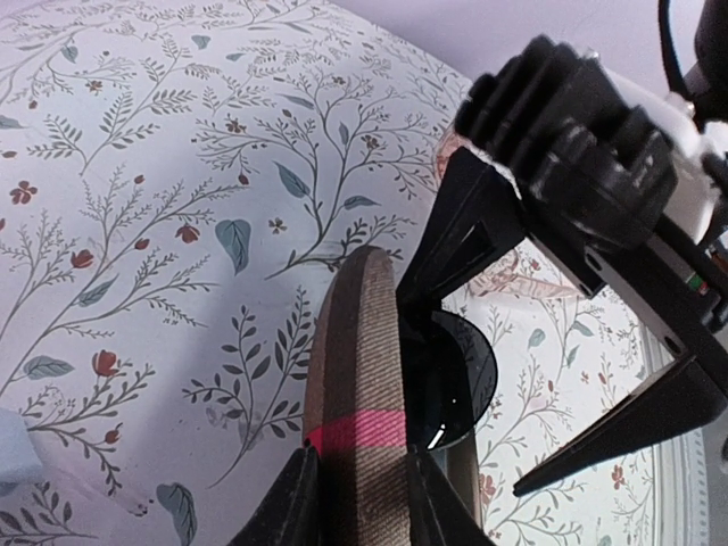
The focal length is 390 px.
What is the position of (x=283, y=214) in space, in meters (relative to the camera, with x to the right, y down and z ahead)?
(-0.044, -0.030, 0.216)

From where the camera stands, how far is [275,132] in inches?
10.00

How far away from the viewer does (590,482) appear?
0.643ft

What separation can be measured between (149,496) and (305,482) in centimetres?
8.6

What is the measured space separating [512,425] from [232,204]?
0.202 metres

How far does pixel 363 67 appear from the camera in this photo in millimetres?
372

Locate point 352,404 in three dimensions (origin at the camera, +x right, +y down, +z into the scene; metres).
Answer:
(-0.002, 0.034, 0.092)

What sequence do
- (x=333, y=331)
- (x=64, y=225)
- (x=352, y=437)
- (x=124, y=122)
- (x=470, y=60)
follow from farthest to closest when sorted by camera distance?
(x=470, y=60) → (x=124, y=122) → (x=64, y=225) → (x=333, y=331) → (x=352, y=437)

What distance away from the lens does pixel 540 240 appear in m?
0.166

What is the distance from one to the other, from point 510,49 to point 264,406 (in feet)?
1.865

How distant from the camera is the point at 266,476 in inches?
5.37

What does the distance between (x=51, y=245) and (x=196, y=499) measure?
5.25 inches

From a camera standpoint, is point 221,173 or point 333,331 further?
point 221,173

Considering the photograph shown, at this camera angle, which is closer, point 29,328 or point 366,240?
point 29,328

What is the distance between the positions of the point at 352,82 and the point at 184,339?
0.947 feet

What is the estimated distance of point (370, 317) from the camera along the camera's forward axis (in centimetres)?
10.6

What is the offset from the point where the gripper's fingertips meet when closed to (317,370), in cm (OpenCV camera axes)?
(-1.3, -2.2, 1.7)

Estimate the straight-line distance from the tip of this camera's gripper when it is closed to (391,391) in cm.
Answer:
2.2

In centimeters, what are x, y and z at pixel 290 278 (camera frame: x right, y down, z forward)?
(-3.6, 0.5, 19.4)

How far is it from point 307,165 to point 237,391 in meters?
0.154

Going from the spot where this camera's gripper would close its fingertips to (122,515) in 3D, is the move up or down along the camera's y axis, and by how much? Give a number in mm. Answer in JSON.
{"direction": "down", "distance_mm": 40}

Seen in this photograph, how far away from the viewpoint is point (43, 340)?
0.404 feet

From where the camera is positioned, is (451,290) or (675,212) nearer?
(675,212)

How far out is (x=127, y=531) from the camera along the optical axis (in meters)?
0.101

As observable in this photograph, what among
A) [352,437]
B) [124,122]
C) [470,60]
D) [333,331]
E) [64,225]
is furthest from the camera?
[470,60]

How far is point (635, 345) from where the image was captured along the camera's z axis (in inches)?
12.03

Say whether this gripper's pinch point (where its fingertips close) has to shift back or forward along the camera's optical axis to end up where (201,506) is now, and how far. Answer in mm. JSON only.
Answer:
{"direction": "forward", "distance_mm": 25}
